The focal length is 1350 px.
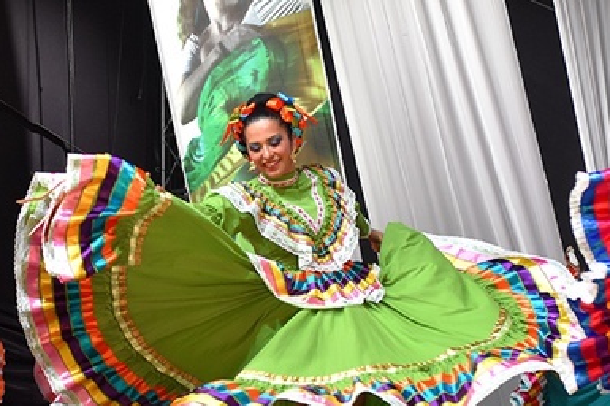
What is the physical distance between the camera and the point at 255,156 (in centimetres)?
370

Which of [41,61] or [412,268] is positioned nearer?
[412,268]

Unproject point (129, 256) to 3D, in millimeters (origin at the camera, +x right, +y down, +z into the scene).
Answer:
(-447, 135, 3426)

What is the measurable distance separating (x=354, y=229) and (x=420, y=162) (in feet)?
9.22

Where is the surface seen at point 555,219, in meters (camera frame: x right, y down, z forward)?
(1.12, 0.08, 6.08)

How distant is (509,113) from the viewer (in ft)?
20.2

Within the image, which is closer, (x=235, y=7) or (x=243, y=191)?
(x=243, y=191)

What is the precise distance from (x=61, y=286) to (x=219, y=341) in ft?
1.44

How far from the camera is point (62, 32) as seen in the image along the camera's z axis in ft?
23.0

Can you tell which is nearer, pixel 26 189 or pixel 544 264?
pixel 544 264

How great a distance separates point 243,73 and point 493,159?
4.59 ft

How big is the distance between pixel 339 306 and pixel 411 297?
0.20 metres

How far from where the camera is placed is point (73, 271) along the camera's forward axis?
329 cm

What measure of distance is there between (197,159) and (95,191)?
348cm

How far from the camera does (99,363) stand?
11.3ft

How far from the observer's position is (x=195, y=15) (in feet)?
22.8

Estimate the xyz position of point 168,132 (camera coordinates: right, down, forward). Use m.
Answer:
(-0.76, -0.39, 7.50)

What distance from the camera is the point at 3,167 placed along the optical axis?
6602 millimetres

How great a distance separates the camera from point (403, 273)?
3568 millimetres

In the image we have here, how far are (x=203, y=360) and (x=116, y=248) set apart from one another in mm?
394

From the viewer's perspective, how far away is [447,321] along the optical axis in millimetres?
3322
